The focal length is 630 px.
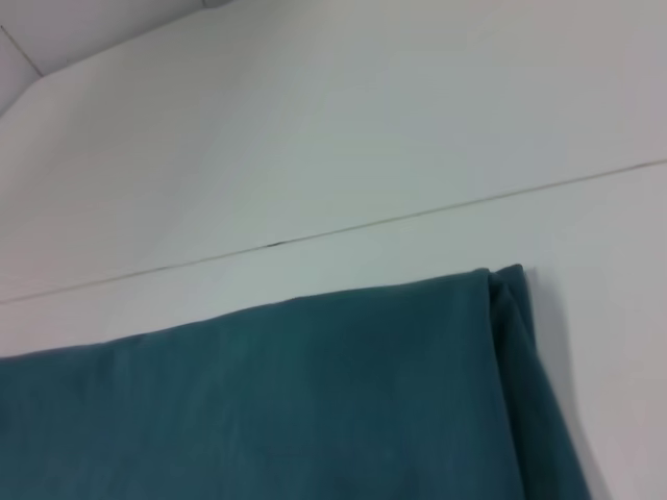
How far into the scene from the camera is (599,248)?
0.343m

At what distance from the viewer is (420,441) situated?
279 mm

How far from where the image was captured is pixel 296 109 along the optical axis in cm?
62.3

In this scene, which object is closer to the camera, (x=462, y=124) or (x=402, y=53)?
(x=462, y=124)

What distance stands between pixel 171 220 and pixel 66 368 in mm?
174

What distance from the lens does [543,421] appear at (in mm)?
274

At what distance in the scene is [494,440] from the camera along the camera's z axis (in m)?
0.260

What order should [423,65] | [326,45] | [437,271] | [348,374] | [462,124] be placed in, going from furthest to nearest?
1. [326,45]
2. [423,65]
3. [462,124]
4. [437,271]
5. [348,374]

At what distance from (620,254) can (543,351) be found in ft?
0.228

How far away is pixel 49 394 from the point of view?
443 millimetres

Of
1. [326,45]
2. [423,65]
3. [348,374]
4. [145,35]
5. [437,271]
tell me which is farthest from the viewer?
[145,35]

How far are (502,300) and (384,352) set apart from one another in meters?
0.065

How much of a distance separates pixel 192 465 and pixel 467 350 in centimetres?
17.2

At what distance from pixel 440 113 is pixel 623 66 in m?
0.133

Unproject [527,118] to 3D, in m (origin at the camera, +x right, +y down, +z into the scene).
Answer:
(0.133, -0.095, 0.449)

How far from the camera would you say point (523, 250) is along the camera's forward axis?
14.41 inches

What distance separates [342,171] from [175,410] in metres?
0.227

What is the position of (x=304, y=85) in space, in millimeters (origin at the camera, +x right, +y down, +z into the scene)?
(-36, -172, 653)

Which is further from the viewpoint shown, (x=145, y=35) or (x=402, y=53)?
(x=145, y=35)

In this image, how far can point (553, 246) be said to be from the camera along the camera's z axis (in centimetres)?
35.8

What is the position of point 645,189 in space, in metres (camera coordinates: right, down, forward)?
(0.171, -0.035, 0.357)

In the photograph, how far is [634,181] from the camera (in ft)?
1.198

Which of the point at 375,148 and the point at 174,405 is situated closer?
the point at 174,405
